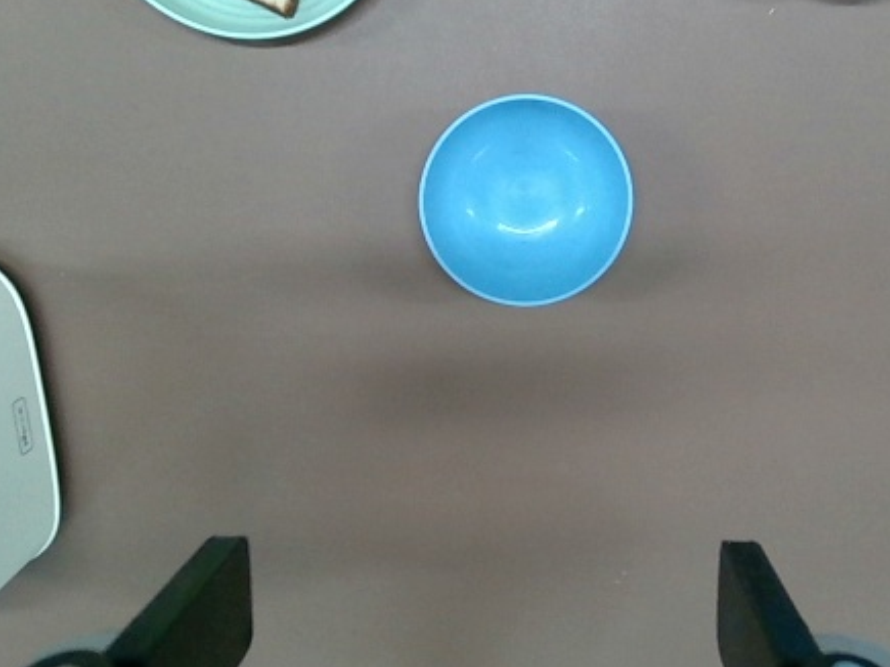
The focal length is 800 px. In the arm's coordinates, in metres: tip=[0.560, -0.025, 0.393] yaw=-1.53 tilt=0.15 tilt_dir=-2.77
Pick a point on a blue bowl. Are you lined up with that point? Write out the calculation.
Blue bowl: pixel (524, 193)
Spot straight below the gripper: (496, 223)
Error right in the picture: about 0.020 m
Error up in the picture: about 0.020 m
Picture right, in the arm's axes = (cos(yaw), sin(yaw)) = (cos(-1.53), sin(-1.53)) = (0.041, -0.999)
Picture up, in the arm's axes = (-sin(yaw), cos(yaw)) = (0.999, 0.041)
Move = error right * picture right + error up * picture up = 0.020 * (0.041, -0.999) + 0.020 * (0.999, 0.041) = (0.021, -0.019) m
Target = tip + move = (0.560, -0.025) + (0.021, -0.019) = (0.581, -0.044) m
Distance to move = sqrt(0.021^2 + (-0.019)^2) = 0.028 m
Lined up (within 0.02 m)? 0.028 >= 0.02, so no
